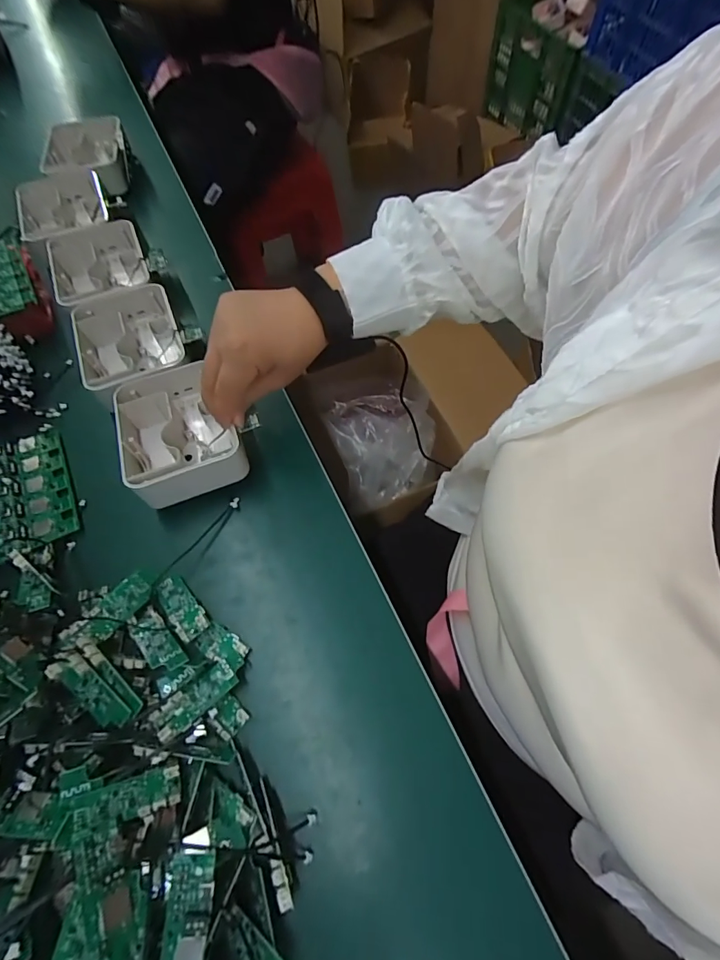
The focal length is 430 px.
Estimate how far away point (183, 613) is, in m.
0.346
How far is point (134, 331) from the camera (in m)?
0.436
